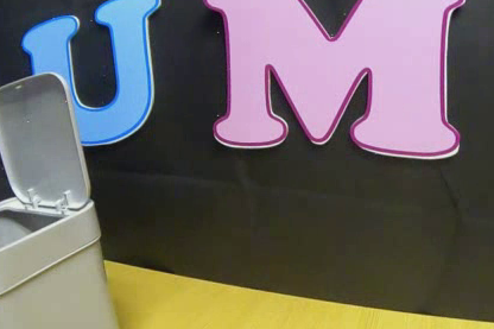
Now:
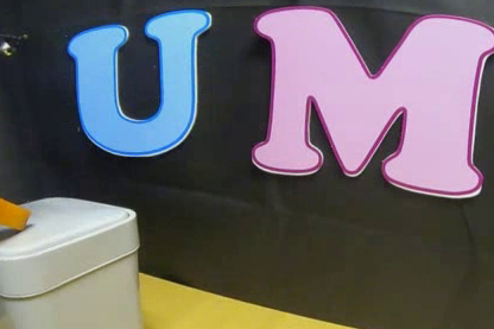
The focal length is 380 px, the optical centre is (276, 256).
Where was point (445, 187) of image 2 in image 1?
[421, 148]
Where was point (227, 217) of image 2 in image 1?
[196, 199]
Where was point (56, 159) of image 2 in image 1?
hidden
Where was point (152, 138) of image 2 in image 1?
[112, 124]
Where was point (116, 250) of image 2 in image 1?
[76, 242]
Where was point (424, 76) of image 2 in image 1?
[387, 35]
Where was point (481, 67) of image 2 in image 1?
[447, 21]
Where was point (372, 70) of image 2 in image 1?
[330, 33]
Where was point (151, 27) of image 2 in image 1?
[101, 14]
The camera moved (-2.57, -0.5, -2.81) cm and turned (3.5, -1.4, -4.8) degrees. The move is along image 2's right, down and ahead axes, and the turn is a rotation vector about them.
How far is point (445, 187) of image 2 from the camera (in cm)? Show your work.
Match in image 1: (421, 148)
Lens distortion: too large to triangulate
Depth ≈ 50.5 cm
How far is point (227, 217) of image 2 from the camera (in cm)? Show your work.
Match in image 1: (196, 199)
Lens distortion: too large to triangulate
Depth ≈ 68.6 cm
